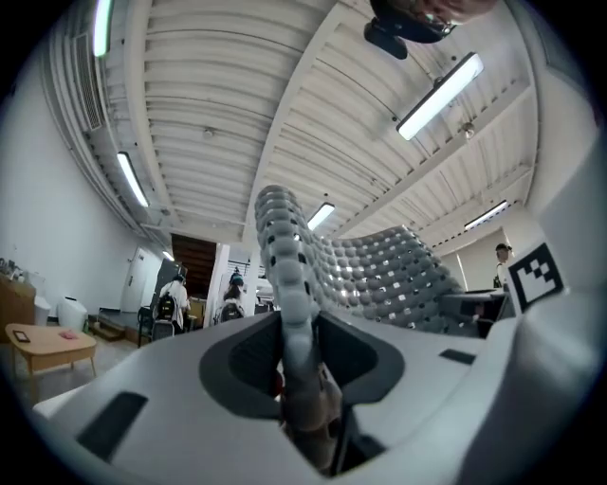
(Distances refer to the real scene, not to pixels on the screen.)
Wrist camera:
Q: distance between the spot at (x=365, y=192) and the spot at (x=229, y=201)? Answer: 228 cm
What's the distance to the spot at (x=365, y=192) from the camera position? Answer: 209 cm
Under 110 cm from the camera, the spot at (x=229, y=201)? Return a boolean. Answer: false
